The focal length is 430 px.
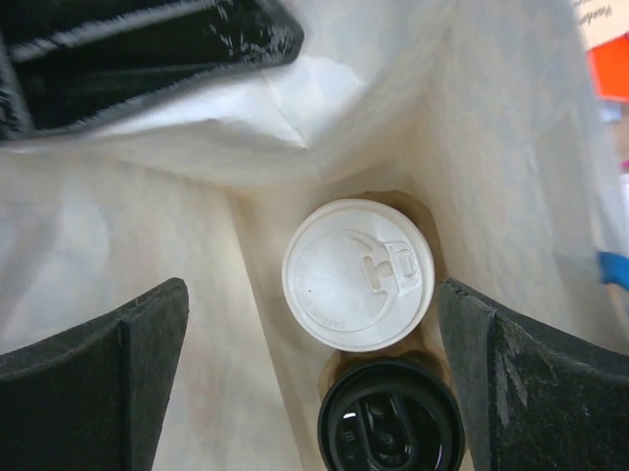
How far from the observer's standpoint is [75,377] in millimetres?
78

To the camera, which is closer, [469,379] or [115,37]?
[115,37]

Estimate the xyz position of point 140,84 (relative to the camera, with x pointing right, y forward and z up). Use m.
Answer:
(-0.043, 0.106, 0.037)

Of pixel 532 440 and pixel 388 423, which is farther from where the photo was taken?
pixel 388 423

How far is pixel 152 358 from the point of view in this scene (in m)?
0.12

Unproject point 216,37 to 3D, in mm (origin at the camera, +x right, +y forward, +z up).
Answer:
(-25, 110, 51)

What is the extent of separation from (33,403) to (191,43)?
86mm

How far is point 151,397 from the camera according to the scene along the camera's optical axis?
11.4 centimetres

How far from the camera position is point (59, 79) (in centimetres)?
9.4

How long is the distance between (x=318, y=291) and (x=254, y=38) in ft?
0.51

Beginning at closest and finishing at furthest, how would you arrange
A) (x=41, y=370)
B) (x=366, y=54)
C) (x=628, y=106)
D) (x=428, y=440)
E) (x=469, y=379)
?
(x=41, y=370) → (x=469, y=379) → (x=366, y=54) → (x=428, y=440) → (x=628, y=106)

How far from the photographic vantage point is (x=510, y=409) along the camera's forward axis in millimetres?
92

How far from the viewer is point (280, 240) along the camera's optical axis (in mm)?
372

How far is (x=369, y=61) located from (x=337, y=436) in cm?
20.3

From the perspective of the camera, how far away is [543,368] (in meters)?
0.08

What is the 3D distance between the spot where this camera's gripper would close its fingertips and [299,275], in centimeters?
10.0

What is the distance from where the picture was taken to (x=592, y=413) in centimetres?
6.5

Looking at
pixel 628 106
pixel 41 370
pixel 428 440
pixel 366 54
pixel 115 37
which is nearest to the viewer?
pixel 41 370

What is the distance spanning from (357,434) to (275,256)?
0.17 metres

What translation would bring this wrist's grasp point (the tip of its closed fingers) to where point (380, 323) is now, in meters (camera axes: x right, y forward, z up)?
(0.038, 0.088, -0.031)

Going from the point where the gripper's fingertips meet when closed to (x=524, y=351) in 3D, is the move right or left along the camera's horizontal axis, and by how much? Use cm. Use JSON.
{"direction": "right", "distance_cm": 4.4}

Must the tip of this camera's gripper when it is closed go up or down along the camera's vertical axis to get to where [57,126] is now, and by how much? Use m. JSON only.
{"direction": "up", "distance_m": 0.042}

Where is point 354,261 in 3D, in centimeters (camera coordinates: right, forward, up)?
(2.3, 24.3, -1.5)

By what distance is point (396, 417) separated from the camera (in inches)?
9.49

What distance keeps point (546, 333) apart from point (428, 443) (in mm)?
173

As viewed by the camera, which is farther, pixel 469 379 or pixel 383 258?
pixel 383 258
